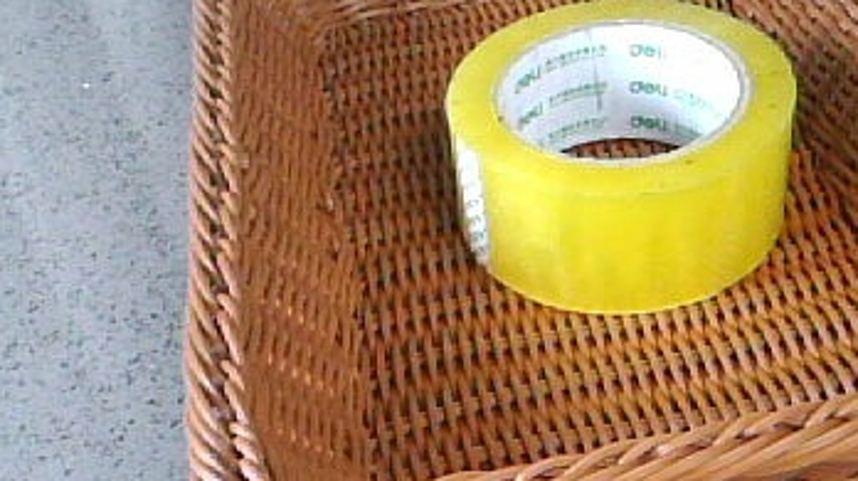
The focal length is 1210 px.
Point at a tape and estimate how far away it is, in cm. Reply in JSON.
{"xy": [652, 233], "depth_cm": 35.1}
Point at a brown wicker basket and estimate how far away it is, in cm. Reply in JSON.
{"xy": [393, 413], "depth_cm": 35.4}
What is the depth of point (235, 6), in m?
0.436
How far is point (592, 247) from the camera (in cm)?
35.6
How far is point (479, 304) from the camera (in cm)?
38.5
